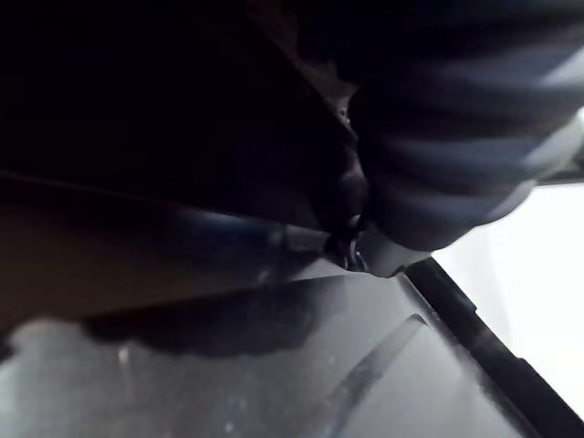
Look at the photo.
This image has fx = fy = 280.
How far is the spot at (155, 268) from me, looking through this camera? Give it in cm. 6.7 centimeters.
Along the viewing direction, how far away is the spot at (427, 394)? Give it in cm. 12.1 centimeters.
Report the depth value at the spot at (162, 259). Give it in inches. 2.7 inches.
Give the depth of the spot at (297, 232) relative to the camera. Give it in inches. 4.5 inches.
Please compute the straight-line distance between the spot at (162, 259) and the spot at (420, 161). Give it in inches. 2.6 inches.
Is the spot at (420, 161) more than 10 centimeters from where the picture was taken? No.
